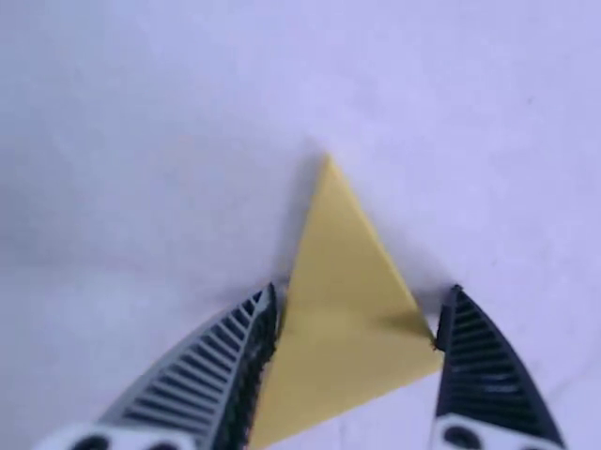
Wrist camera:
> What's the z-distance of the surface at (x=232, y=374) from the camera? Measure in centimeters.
9 centimeters
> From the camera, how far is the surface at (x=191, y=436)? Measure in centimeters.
7 centimeters
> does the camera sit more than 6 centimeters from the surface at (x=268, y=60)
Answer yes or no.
yes
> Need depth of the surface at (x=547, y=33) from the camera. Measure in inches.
4 inches
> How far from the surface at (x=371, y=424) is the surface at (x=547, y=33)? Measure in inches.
5 inches
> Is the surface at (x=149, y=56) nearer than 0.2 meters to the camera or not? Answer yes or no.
yes
